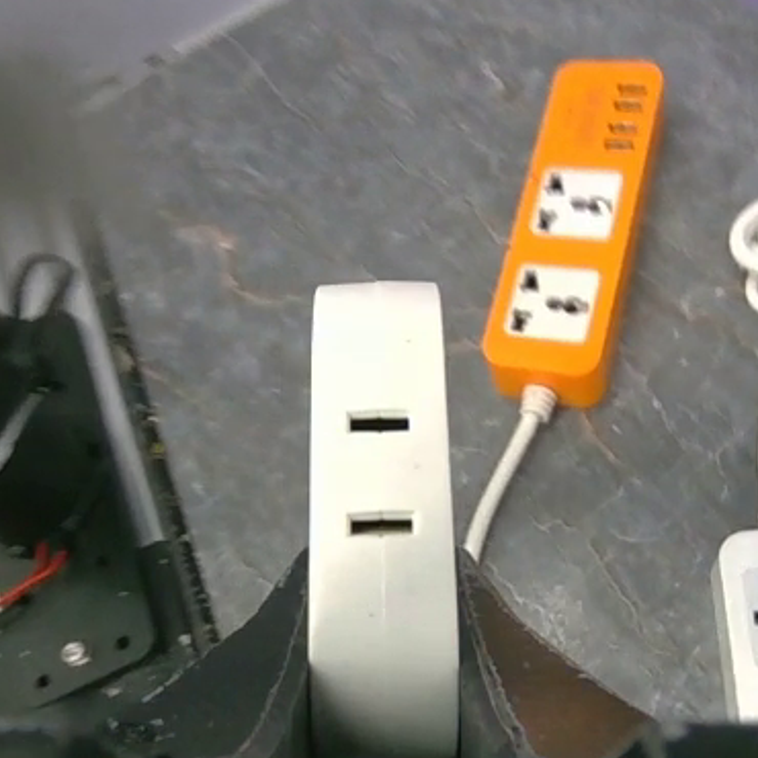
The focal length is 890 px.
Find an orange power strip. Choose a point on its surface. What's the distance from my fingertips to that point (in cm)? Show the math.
Where the fingertips would meet: pixel (390, 566), depth: about 14.9 cm
Orange power strip: pixel (550, 343), depth: about 35.7 cm
Ahead = object depth - fingertip depth = 35.7 - 14.9 = 20.8 cm
Right of the fingertips: about 6.3 cm
Down from the fingertips: about -6.6 cm
Total distance = sqrt(ahead^2 + right^2 + down^2) = sqrt(20.8^2 + 6.3^2 + (-6.6)^2) = 22.7 cm
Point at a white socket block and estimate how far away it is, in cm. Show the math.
Pixel: (578, 193)
Edge pixels: (537, 200), (614, 206)
Apparent size = sqrt((614 - 537)^2 + (206 - 200)^2) = 77 px
Real size: about 3.3 cm
Depth = focal length * real size / apparent size = 890 * 3.3 / 77 = 38.1 cm
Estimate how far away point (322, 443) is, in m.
0.105
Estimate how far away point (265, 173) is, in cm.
47.0
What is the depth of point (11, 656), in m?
0.390
